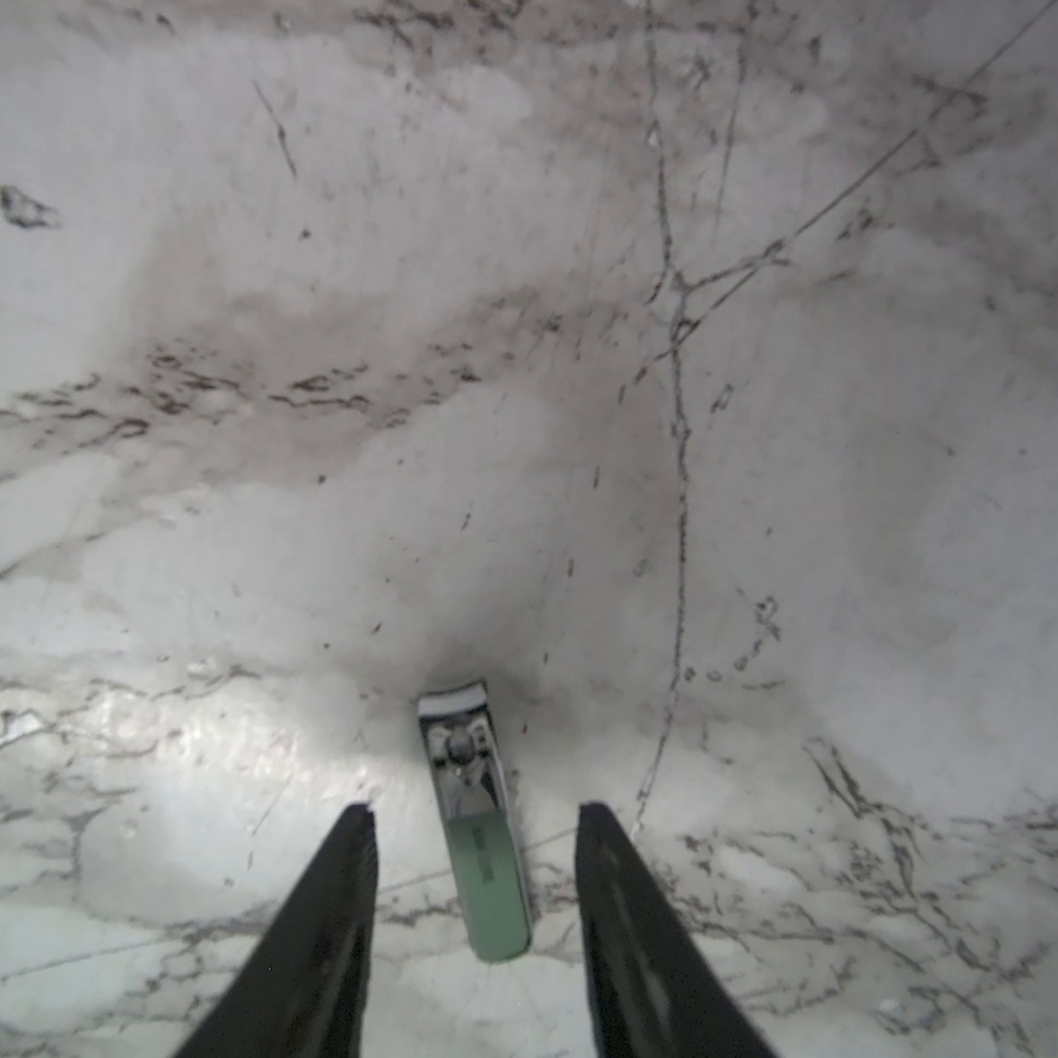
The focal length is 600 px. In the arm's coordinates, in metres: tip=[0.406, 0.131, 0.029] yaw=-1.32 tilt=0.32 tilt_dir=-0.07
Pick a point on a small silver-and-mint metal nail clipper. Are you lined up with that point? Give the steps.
Small silver-and-mint metal nail clipper: pixel (474, 826)
Where the gripper would land: (479, 808)
Offset right in the image ≈ -0.001 m
Offset up in the image ≈ -0.004 m
Image right, in the arm's axes = (cos(yaw), sin(yaw)) = (cos(-1.32), sin(-1.32)) = (0.248, -0.969)
Image up, in the arm's axes = (-sin(yaw), cos(yaw)) = (0.969, 0.248)
Move = offset right · image right + offset up · image up = -0.001 · (0.248, -0.969) + (-0.004) · (0.969, 0.248) = (-0.004, 0.000) m
Goal = tip + move = (0.406, 0.131) + (-0.004, 0.000) = (0.402, 0.131) m
Length of the move = √((-0.004)² + 0.000²) = 0.004 m
Lined up (within 0.02 m)? 0.004 < 0.02, so yes
